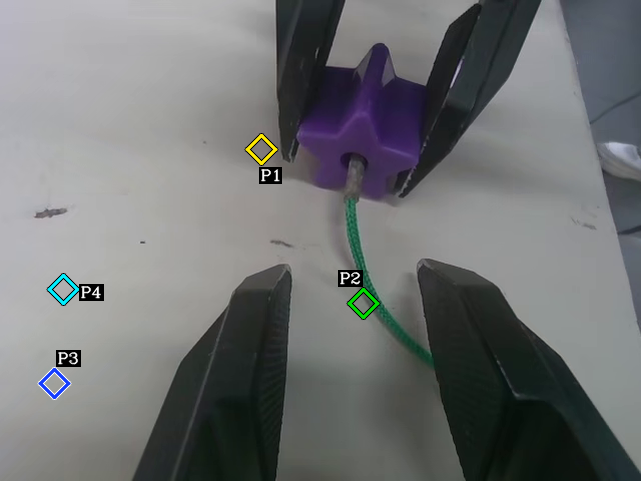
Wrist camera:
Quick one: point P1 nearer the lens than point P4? nope
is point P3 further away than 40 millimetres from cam yep
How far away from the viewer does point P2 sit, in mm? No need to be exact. about 101 millimetres
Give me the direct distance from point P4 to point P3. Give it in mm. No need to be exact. about 22 millimetres
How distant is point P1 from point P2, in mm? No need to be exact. about 56 millimetres
